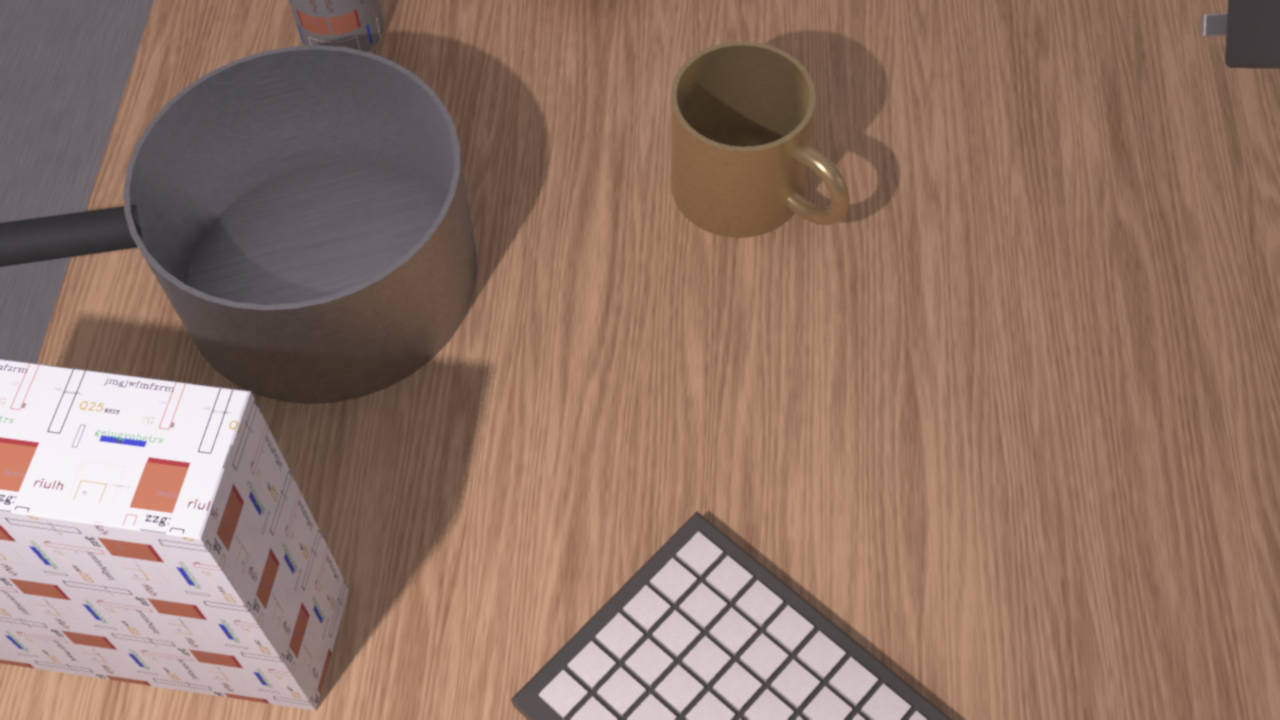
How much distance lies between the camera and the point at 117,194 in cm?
85.2

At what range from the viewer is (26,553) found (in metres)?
0.563

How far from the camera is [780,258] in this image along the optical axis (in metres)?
0.819

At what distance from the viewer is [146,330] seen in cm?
80.3

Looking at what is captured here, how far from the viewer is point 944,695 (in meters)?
0.686

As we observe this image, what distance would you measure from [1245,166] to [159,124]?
0.608 metres

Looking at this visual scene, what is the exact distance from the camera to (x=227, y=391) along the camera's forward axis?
552mm

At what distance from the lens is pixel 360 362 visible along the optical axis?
2.459 ft

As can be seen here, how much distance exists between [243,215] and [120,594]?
1.008ft

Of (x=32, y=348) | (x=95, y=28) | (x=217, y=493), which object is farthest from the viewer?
(x=95, y=28)

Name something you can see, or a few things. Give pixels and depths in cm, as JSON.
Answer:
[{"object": "mug", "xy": [747, 114], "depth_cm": 84.8}]

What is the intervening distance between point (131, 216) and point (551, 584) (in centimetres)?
27.7

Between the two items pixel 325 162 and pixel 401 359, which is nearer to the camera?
pixel 401 359

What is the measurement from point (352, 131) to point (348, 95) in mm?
30

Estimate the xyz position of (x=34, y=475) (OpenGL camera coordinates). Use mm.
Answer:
(-222, -42, -535)

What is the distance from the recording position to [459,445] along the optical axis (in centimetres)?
76.1

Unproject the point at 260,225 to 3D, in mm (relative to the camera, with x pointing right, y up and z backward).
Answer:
(-217, 77, -833)

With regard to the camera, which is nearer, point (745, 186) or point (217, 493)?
point (217, 493)
